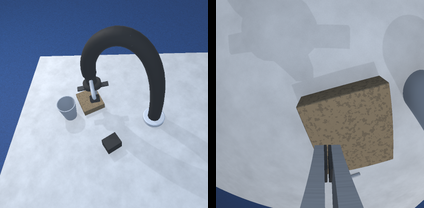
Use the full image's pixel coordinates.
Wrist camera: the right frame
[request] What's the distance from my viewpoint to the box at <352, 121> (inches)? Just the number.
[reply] 5.8
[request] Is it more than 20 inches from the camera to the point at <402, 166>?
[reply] No
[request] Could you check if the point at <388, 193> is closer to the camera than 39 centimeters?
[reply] Yes
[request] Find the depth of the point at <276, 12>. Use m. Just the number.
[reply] 0.134
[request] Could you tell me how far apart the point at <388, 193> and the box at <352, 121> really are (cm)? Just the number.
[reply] 24.8
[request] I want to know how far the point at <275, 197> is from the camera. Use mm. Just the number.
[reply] 284
